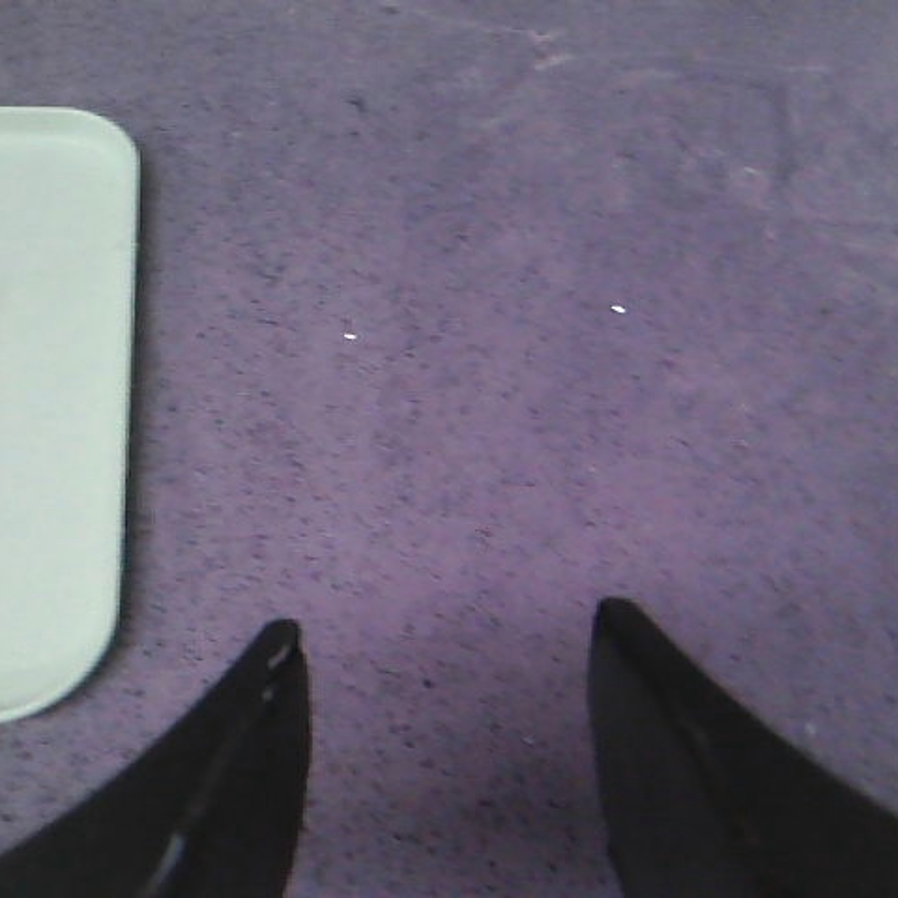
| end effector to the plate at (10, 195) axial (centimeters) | 30.2 |
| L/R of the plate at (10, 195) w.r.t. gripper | left |
